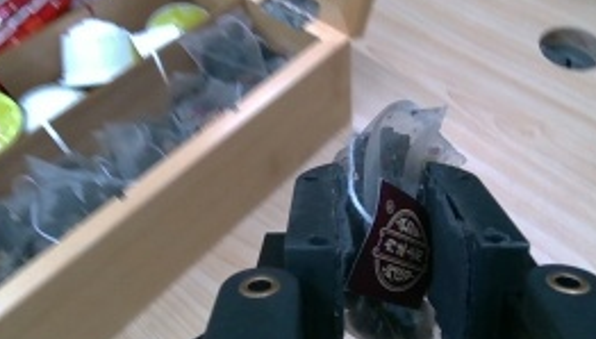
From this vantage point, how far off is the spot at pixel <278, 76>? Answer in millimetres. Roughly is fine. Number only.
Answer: 269
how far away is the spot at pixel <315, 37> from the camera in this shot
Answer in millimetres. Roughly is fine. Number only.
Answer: 286
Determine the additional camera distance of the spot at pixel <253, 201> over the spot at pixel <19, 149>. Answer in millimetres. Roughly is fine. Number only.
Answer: 44
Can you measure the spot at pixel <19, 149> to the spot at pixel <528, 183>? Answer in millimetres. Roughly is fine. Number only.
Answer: 288
